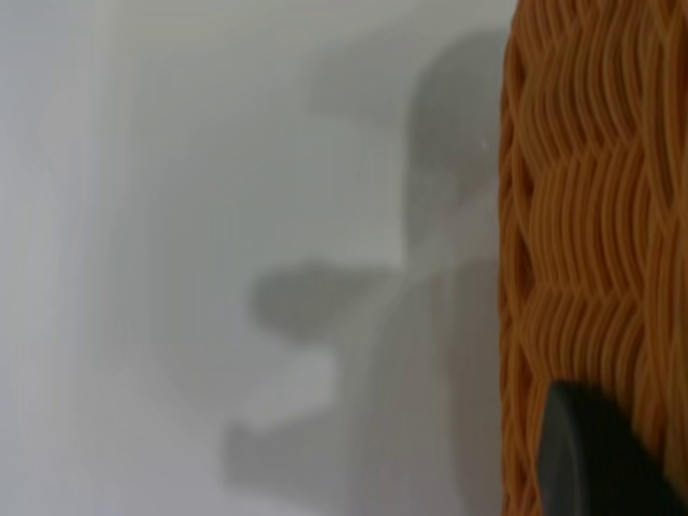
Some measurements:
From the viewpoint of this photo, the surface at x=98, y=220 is 30 cm away.
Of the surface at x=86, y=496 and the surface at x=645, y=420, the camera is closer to the surface at x=645, y=420.
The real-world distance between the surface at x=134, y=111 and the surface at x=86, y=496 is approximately 17 cm.
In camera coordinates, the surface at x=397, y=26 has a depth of 30 cm.
